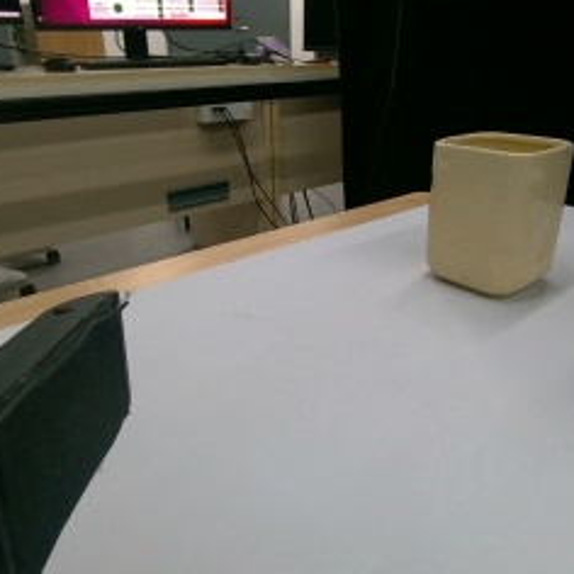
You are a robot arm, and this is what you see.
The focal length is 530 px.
Operator: Would you mind estimating how wide the cup is?
Robot: 9.6 centimeters
